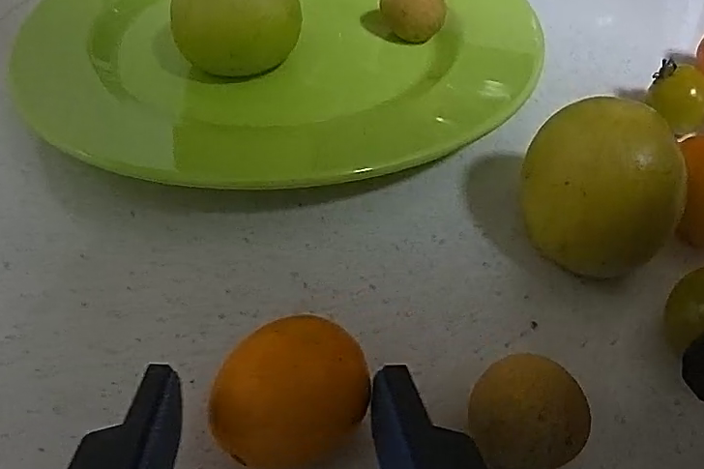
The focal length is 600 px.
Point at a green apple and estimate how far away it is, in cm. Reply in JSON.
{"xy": [236, 15], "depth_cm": 19.7}
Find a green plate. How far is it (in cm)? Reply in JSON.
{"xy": [360, 102], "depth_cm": 20.6}
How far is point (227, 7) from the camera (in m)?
0.20
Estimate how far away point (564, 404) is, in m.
0.11
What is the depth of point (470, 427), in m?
0.12
